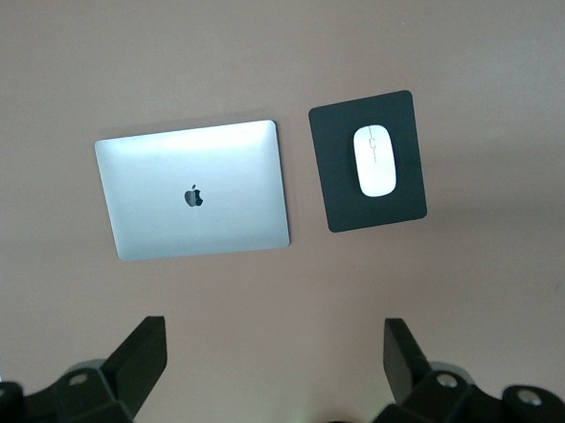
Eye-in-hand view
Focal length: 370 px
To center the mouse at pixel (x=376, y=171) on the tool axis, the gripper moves 13.2 centimeters right and 6.6 centimeters up.
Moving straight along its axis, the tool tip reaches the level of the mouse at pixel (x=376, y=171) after 42.1 centimeters.
